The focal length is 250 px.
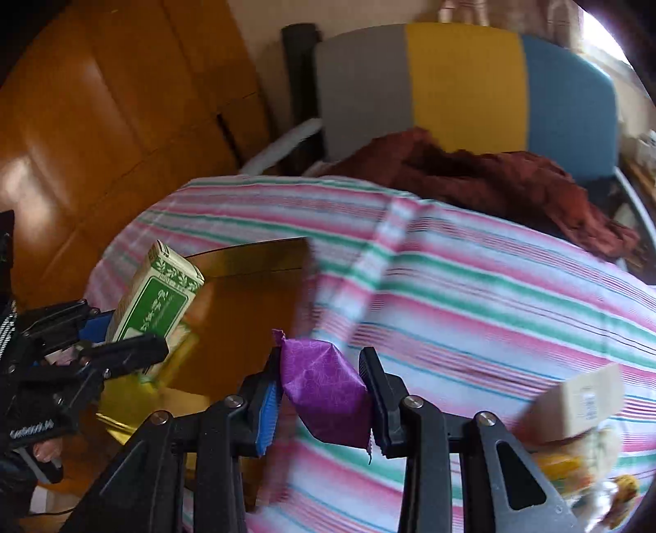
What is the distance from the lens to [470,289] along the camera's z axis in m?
0.246

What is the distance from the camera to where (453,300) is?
24.5 cm

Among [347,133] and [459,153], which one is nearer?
[459,153]

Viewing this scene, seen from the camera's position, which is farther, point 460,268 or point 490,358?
point 460,268

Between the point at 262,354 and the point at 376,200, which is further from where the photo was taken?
the point at 376,200

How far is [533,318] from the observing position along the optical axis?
203 millimetres

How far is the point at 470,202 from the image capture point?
1.195ft

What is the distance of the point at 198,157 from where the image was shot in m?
0.946

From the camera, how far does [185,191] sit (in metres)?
0.697

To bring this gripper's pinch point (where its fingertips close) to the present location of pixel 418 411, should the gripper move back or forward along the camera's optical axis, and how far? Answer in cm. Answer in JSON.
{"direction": "back", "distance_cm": 6.0}

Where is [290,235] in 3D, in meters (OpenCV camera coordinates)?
(-0.049, -0.079, 0.380)

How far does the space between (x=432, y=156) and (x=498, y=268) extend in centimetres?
29.9

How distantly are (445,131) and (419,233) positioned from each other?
594mm

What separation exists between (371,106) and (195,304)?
83.0 centimetres

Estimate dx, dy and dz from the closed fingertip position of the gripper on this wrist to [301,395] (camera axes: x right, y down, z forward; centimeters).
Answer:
(-0.9, 0.6, -3.7)

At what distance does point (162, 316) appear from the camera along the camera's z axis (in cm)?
12.8

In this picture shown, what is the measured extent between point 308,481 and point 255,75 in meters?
1.610

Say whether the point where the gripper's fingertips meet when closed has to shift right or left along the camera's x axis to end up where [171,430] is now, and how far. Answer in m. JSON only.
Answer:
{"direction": "left", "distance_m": 0.051}

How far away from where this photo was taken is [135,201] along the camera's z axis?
0.762m

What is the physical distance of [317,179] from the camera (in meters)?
0.473

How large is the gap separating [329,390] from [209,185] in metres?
0.736

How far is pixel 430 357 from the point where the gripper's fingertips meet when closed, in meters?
0.137

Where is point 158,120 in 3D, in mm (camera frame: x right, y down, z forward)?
(-678, -686, 702)

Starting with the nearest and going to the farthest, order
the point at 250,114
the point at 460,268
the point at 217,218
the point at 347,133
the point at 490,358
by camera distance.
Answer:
the point at 490,358 → the point at 460,268 → the point at 217,218 → the point at 347,133 → the point at 250,114

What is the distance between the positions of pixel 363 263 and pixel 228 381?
21.0cm

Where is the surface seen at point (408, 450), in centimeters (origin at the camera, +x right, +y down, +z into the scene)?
(2.7, 5.1, 6.3)

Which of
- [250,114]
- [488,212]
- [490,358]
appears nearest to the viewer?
[490,358]
